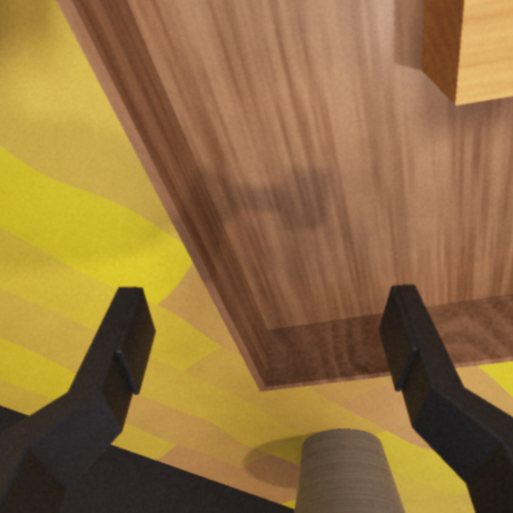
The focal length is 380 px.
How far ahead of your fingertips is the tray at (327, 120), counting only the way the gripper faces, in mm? Roughly 62 mm.
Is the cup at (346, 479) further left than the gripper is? No.
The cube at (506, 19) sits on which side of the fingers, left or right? Right.
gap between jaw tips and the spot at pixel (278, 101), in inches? Roughly 2.9 in.
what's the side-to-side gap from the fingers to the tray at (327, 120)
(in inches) Right: 0.9 in.
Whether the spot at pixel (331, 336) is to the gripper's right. Yes.
